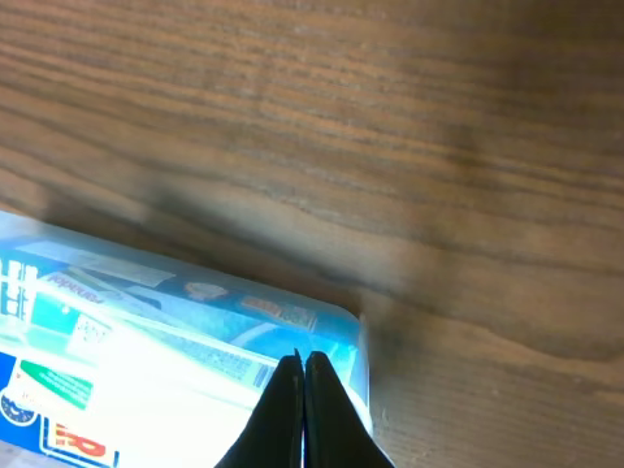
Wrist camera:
If you stretched a string from the surface at (202, 22) straight to the surface at (57, 33), how long would it be, in inches? Answer in JSON. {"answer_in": 2.8}
Is the surface at (232, 64) less than 3 in from the camera? Answer in JSON. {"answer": false}
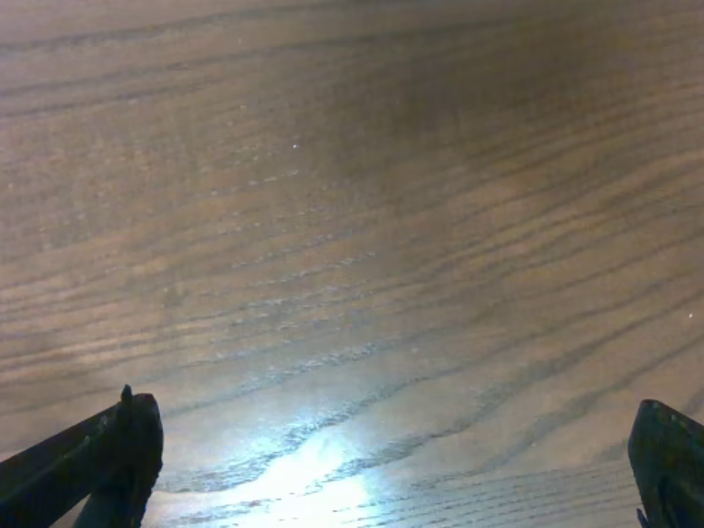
If you stretched a string from the surface at (471, 263) straight to the surface at (421, 389), how long would it be, in inches? Answer in JSON. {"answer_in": 2.3}
Is the surface at (134, 393) less than 6.6 in from the camera? Answer in JSON. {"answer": false}
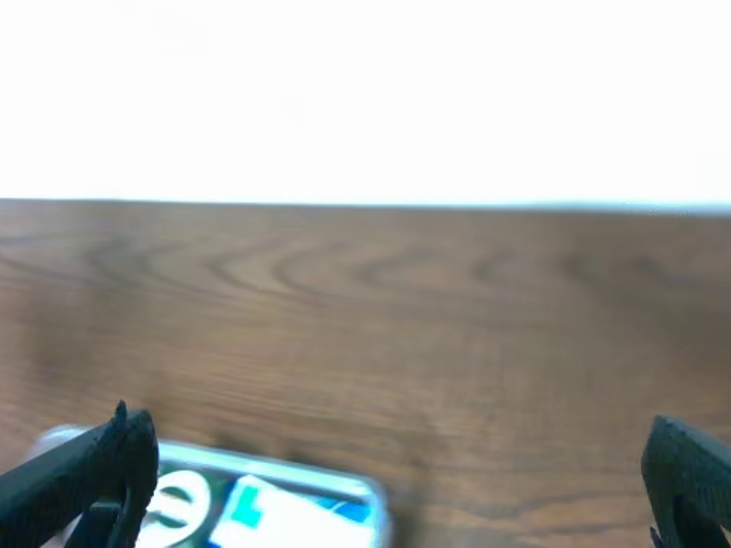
If you stretched a string from the surface at (105, 197) straight to the surface at (641, 195), how long would it be, in inches? Answer in JSON. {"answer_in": 28.6}
Is the surface at (294, 420) less than 32 in from the camera? Answer in JSON. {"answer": true}
